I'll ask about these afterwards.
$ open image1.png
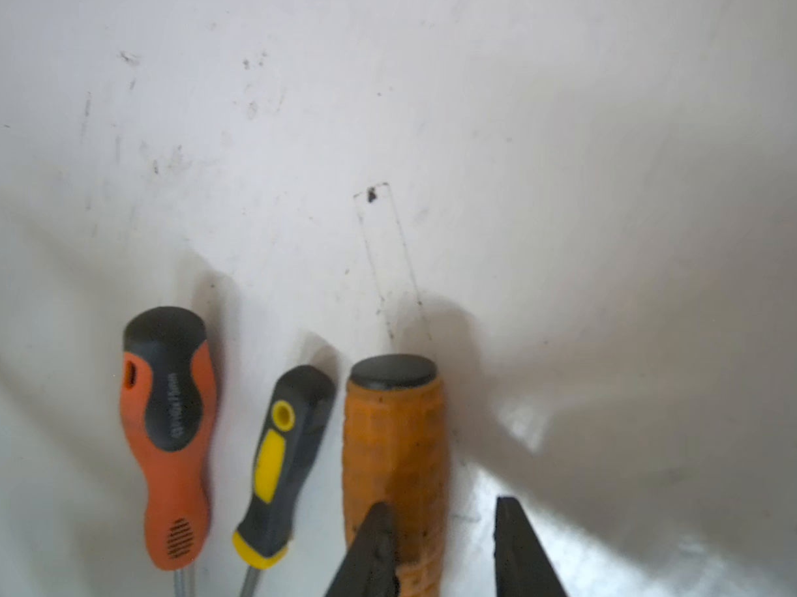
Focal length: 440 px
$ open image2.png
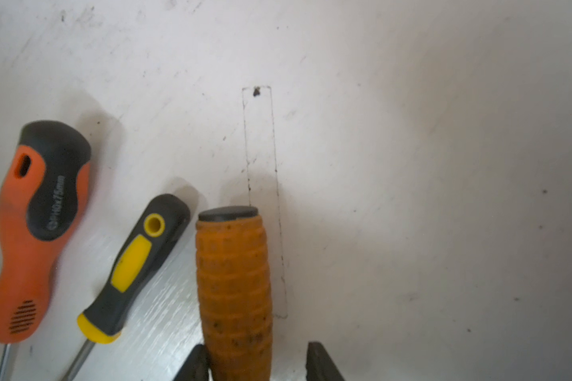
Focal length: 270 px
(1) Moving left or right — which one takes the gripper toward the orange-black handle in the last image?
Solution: Left.
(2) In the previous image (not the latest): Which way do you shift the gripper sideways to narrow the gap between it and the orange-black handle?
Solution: Left.
